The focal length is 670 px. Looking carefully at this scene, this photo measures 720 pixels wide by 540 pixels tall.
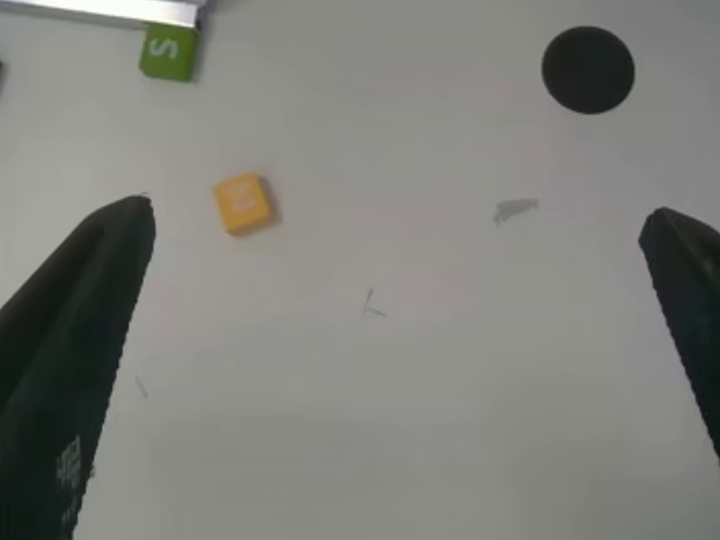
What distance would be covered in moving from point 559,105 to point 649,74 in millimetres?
62

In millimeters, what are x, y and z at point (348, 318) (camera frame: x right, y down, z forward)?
(-7, 29, 405)

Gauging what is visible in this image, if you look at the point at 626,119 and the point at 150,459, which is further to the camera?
the point at 626,119

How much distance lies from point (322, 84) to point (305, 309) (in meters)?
0.144

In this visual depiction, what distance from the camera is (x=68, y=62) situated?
16.67 inches

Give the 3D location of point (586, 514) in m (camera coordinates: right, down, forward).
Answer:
(0.132, 0.142, 0.392)

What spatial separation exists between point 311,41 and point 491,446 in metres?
0.276

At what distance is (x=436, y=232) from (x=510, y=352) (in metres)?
0.085

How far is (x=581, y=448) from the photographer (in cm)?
39.7

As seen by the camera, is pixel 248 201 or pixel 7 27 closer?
pixel 248 201

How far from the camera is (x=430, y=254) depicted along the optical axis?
41.0 centimetres

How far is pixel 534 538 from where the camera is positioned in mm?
390

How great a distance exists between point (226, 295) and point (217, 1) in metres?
0.194

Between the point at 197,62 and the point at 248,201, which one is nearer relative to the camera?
the point at 248,201

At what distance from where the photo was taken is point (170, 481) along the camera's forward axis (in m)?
0.392

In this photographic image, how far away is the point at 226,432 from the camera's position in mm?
396

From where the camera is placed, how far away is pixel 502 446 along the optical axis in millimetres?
397

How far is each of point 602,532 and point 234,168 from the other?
309 mm

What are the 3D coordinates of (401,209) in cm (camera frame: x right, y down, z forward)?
(2.6, -3.8, 41.3)

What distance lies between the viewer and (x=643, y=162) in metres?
0.418

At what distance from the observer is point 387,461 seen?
39.5 cm
